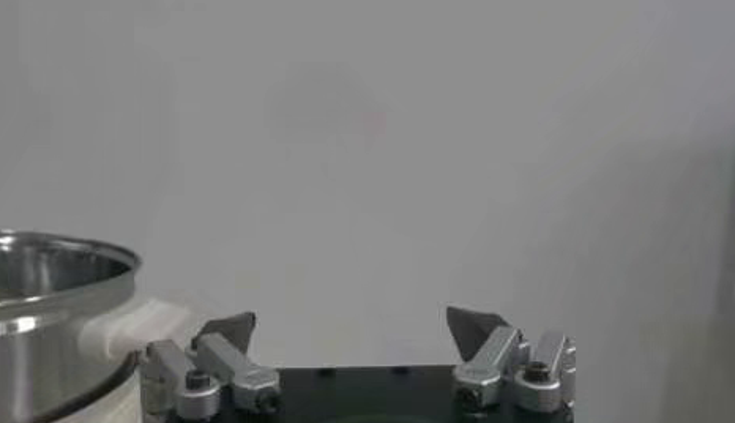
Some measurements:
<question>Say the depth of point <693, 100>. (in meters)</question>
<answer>Approximately 0.660 m.</answer>
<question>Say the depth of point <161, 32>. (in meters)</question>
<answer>Approximately 0.661 m.</answer>
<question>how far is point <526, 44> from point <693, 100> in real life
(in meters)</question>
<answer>Approximately 0.216 m.</answer>
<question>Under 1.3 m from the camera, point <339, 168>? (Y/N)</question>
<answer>Y.</answer>
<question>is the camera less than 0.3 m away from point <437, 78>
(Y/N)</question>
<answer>N.</answer>
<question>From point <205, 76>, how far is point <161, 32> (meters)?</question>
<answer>Approximately 0.081 m.</answer>
